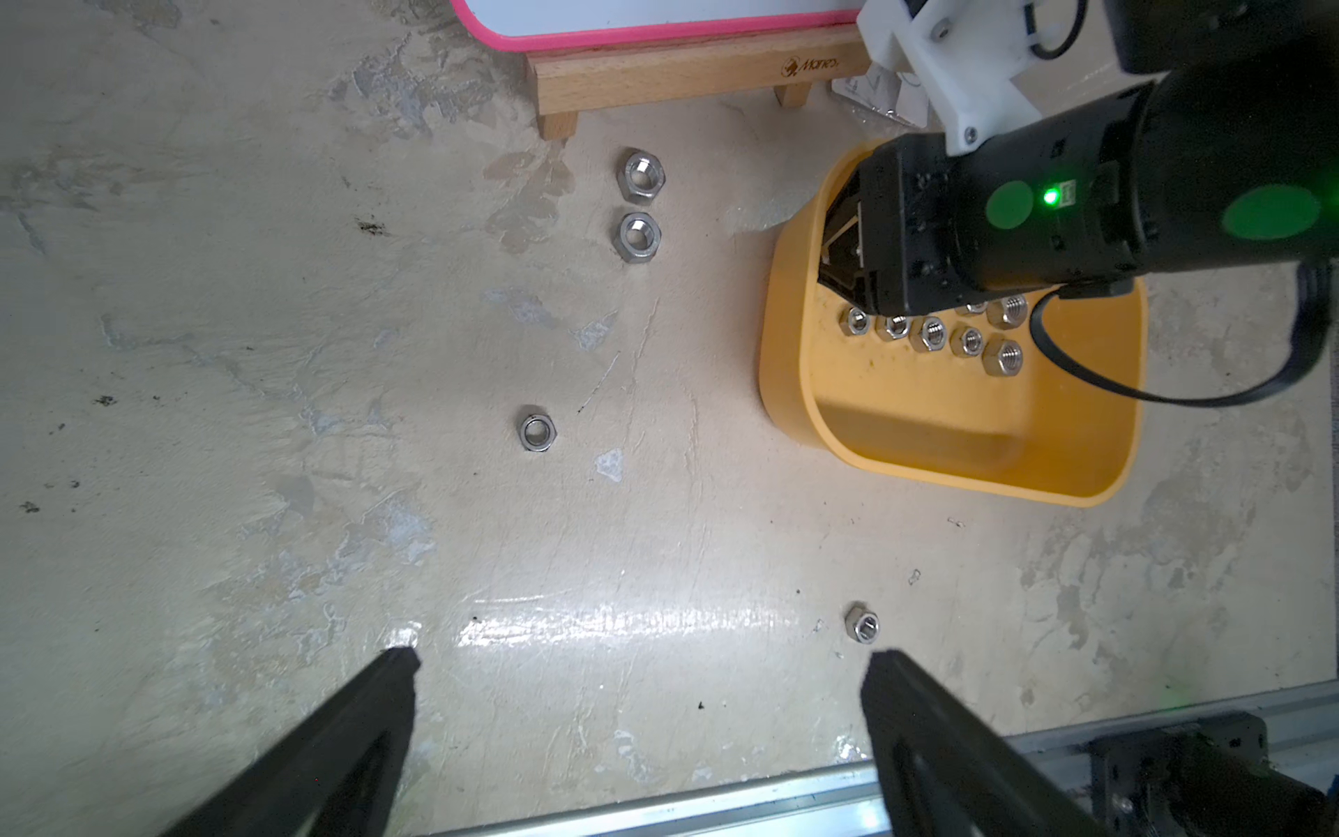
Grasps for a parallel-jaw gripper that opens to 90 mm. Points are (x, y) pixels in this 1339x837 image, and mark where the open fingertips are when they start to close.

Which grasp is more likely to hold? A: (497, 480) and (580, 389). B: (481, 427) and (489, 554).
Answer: A

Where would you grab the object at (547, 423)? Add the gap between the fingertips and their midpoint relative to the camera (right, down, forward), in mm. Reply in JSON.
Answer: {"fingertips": [[527, 471], [552, 395]], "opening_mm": 40, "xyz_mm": [-60, 13, 253]}

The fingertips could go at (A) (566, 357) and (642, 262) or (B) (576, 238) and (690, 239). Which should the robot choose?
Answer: B

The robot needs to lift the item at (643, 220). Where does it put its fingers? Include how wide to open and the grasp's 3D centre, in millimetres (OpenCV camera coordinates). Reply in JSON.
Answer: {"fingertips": [[602, 215], [667, 268]], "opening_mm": 46, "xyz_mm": [-8, -89, 270]}

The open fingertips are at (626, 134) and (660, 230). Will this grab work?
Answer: No

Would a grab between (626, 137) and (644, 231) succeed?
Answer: No

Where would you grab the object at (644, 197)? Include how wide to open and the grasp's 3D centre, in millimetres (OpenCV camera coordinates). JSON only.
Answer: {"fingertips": [[601, 158], [672, 207]], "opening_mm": 47, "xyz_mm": [-7, -121, 272]}

